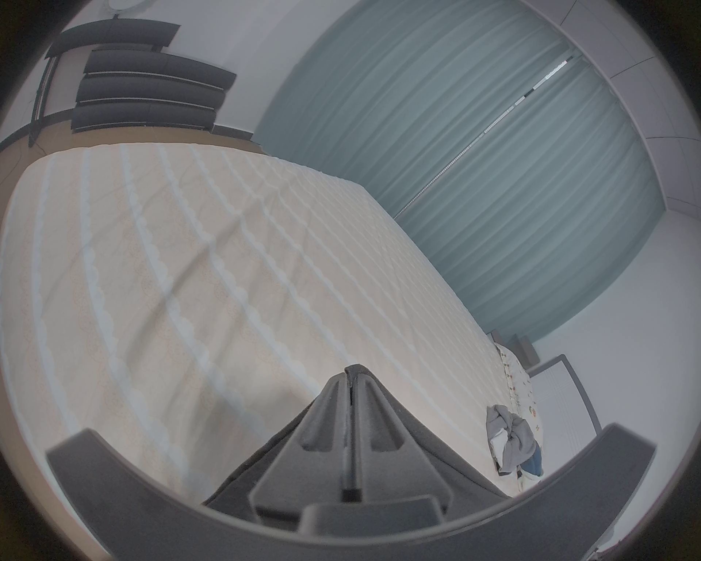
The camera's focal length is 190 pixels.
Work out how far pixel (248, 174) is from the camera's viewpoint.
Looks like 38.3 cm.

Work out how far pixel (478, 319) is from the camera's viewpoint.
Looks like 147.4 cm.

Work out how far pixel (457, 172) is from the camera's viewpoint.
Looks like 114.0 cm.

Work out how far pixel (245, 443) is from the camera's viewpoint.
Looks like 12.6 cm.

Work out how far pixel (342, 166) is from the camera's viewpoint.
Looks like 146.8 cm.

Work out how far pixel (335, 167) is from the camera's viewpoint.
Looks like 149.6 cm.

